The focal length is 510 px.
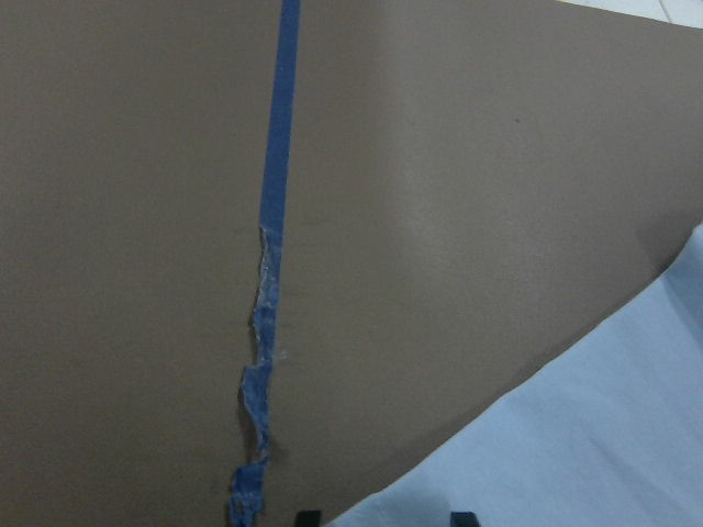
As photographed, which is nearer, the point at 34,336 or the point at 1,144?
the point at 34,336

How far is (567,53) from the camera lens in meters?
0.302

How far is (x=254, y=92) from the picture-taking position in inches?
9.45

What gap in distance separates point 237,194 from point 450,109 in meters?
0.120

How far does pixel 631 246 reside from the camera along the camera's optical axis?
23.5cm

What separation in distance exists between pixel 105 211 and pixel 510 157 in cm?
18.3

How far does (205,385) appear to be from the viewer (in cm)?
17.0

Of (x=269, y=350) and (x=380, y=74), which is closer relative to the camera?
(x=269, y=350)

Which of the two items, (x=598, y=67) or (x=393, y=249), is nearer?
(x=393, y=249)

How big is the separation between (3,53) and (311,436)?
21.4cm

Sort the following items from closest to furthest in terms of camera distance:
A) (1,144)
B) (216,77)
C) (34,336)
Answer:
(34,336), (1,144), (216,77)

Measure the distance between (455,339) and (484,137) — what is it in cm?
11.2

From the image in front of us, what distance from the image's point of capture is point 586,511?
0.172 m

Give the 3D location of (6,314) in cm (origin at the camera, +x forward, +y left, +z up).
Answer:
(17.0, 11.5, -1.6)

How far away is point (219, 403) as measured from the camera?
168 millimetres

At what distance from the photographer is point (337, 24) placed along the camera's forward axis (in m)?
0.276

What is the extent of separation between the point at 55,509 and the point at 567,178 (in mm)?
244

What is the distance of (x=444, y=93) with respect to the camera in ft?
0.866

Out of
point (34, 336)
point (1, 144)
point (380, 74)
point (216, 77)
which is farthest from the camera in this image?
point (380, 74)

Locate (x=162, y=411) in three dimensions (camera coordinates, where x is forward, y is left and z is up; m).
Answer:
(0.164, 0.061, -0.046)

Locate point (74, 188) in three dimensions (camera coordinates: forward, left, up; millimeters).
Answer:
(198, 108, 30)

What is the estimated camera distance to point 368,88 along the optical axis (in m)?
0.256

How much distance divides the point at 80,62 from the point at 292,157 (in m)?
0.107
